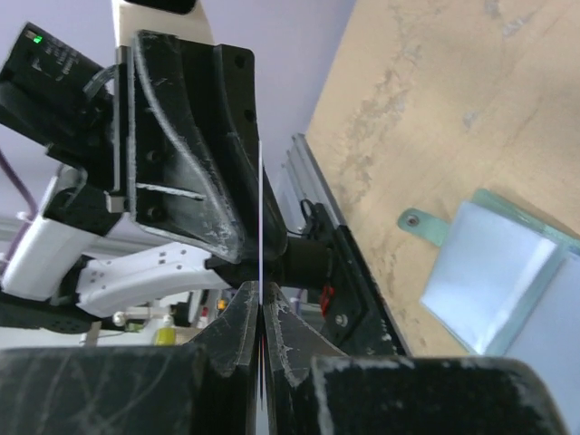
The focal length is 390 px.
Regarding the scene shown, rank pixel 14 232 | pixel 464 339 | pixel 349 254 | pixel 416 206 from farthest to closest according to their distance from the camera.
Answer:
pixel 14 232, pixel 349 254, pixel 416 206, pixel 464 339

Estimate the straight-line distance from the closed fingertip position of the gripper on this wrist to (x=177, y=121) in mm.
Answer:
89

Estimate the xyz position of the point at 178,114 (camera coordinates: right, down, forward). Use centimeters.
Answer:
(-5.2, -4.8, 18.1)

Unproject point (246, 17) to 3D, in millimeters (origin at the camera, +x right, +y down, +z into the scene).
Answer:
(-64, -292, 574)

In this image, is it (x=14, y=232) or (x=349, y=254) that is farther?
(x=14, y=232)

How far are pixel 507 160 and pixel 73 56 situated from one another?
0.303m

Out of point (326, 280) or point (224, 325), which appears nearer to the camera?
point (224, 325)

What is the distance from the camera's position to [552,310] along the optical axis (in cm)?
23.2

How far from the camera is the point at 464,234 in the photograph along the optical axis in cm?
28.4

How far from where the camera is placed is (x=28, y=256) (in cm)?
38.3

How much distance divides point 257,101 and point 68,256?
0.401m

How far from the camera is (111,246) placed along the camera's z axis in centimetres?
69.7

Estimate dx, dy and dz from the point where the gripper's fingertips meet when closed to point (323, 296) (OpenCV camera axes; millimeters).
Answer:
(52, 70, 343)

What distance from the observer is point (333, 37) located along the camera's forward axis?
61.4cm

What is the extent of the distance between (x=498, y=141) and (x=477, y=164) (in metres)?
0.023

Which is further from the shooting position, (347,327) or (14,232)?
(14,232)

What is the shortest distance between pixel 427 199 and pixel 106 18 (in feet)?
1.627

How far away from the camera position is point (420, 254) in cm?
35.6

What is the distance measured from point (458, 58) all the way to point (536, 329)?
0.233 m

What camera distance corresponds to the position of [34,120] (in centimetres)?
24.6

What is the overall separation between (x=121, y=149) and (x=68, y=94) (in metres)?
0.090

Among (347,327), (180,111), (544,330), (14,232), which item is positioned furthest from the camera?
(14,232)

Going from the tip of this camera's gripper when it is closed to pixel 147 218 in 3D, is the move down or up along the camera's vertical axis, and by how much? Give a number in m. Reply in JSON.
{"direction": "up", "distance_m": 0.028}

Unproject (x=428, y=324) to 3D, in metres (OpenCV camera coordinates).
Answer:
(0.114, 0.089, 0.332)

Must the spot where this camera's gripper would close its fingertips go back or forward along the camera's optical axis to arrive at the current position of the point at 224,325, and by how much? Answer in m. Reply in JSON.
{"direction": "back", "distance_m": 0.054}

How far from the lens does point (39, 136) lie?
0.258 metres

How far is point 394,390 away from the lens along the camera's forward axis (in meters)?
0.031
